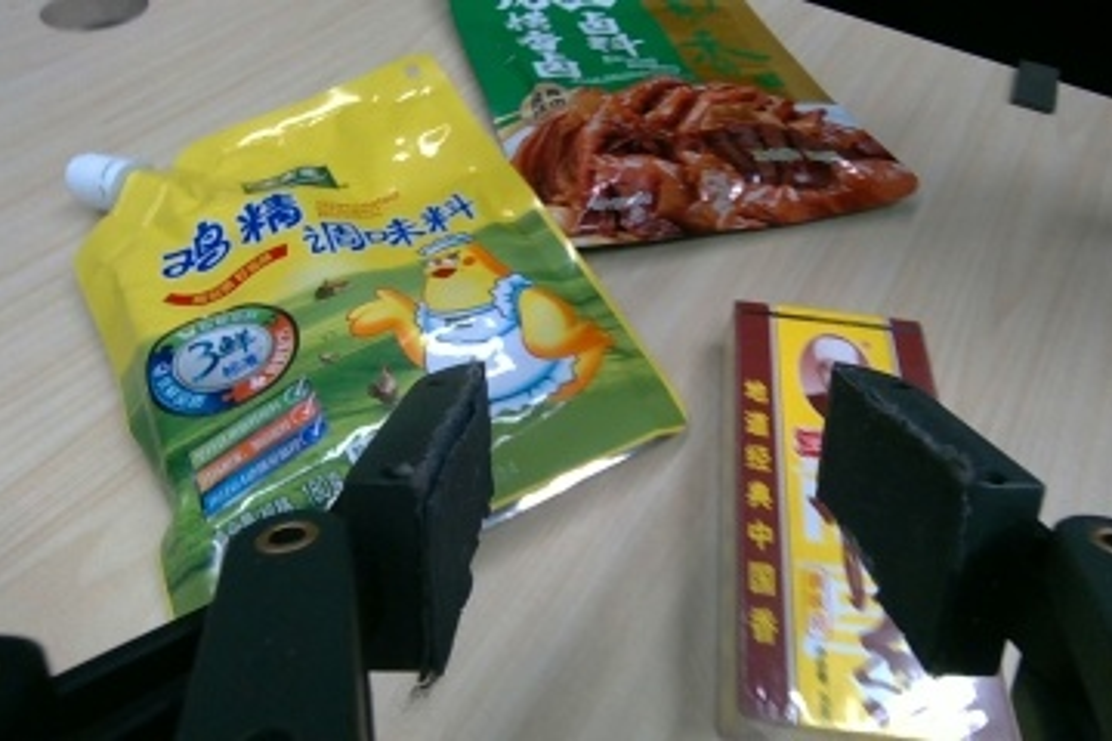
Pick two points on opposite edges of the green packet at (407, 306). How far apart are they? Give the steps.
Real size ≈ 14.2 cm
Edges: (128, 416), (568, 244)
Apparent size = sqrt((568 - 128)^2 + (416 - 244)^2) = 472 px
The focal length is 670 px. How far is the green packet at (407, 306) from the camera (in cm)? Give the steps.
Depth = focal length * real size / apparent size = 670 * 14.2 / 472 = 20.2 cm
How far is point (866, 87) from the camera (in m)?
0.336
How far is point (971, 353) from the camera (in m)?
0.234
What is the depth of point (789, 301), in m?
0.244
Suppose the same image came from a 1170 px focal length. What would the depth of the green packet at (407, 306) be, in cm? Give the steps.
Depth = focal length * real size / apparent size = 1170 * 14.2 / 472 = 35.2 cm
